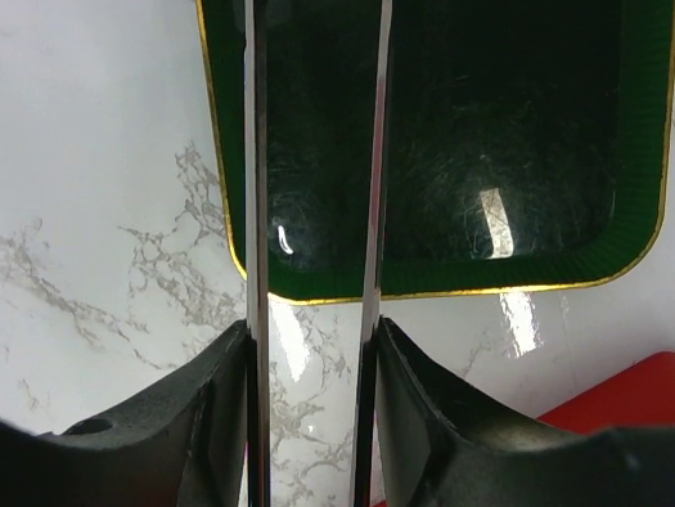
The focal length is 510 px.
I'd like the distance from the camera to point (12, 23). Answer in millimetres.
227

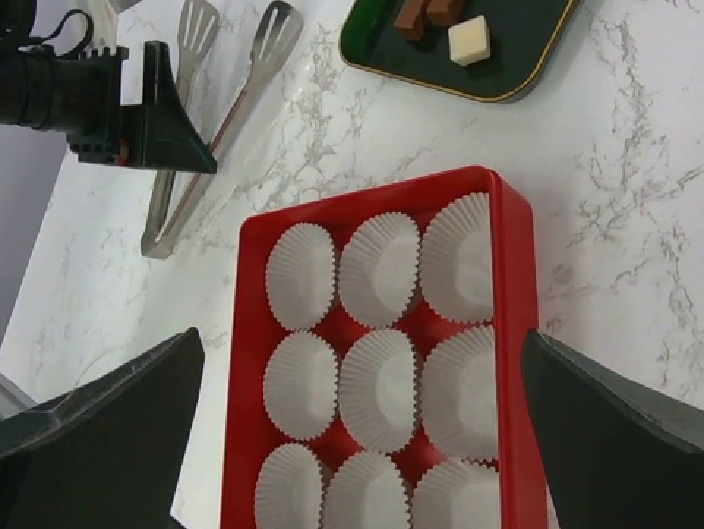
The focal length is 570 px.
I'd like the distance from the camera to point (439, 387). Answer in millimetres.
346

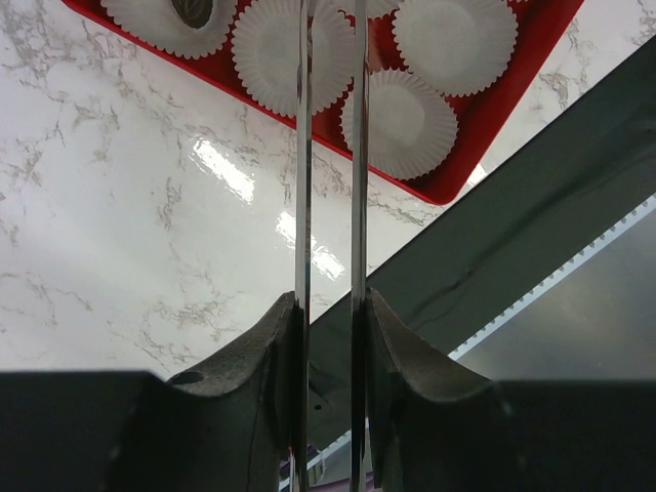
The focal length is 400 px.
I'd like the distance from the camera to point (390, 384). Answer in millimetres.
78

